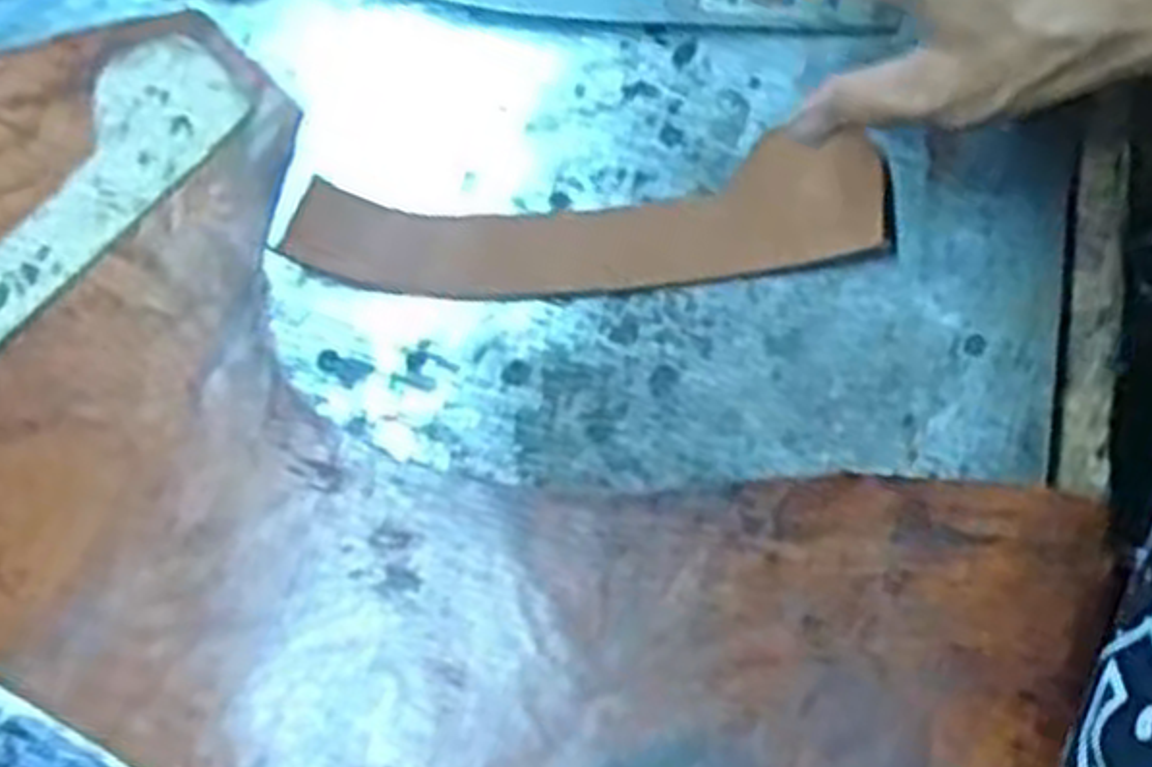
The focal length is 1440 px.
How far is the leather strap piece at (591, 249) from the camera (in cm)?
51.9
